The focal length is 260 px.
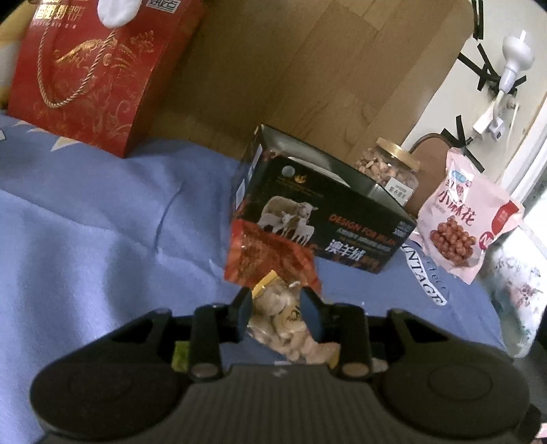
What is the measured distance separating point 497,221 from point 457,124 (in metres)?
0.232

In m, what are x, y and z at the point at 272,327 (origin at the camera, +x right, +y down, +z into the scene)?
(-0.004, 0.057, 0.148)

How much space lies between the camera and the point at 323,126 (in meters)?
0.401

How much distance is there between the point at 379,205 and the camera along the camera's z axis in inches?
9.80

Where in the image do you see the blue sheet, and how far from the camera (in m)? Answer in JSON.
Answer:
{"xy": [85, 222], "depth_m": 0.146}

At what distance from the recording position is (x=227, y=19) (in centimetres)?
25.8

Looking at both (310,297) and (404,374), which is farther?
(310,297)

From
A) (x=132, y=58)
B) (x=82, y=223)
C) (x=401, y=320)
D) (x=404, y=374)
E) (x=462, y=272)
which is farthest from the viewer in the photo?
(x=462, y=272)

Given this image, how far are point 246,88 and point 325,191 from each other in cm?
22.9

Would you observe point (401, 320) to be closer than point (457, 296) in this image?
Yes

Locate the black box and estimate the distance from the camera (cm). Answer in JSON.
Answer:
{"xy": [328, 218], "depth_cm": 25.0}

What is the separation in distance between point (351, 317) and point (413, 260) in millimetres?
386

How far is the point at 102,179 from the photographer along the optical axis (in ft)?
0.613

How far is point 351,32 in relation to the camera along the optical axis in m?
0.288

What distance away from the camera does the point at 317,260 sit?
27.2cm

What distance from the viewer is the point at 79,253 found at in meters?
0.128

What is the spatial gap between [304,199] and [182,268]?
125mm

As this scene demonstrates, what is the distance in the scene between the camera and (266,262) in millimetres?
209

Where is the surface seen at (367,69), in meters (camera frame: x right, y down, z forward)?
(0.142, -0.269, 0.333)
